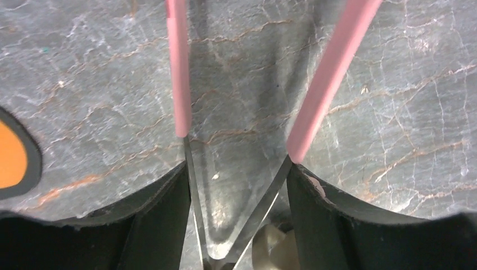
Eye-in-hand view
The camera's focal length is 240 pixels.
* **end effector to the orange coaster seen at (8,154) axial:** 0.4 in
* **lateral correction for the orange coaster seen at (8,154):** left
